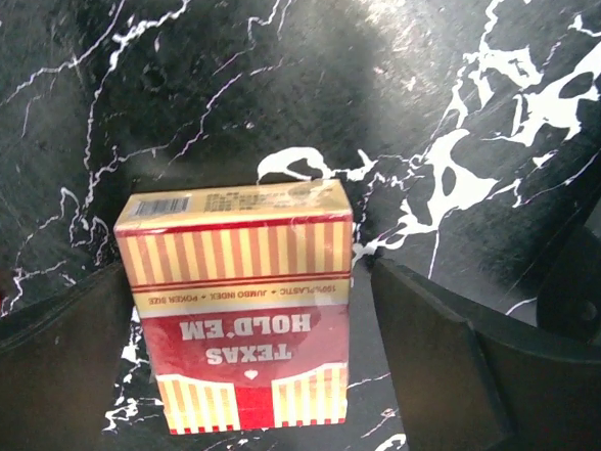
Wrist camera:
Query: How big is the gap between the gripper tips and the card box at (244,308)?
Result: Roughly 1.8 centimetres.
